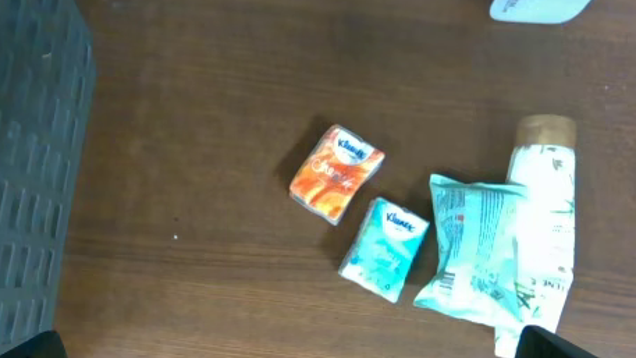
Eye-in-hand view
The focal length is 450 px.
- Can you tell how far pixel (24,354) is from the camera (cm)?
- 7.8 cm
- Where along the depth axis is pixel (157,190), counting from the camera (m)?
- 0.405 m
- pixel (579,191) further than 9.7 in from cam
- yes
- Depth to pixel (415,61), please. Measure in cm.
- 45.6 cm
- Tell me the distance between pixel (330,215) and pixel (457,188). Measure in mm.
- 111 mm
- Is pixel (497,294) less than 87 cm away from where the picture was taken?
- yes
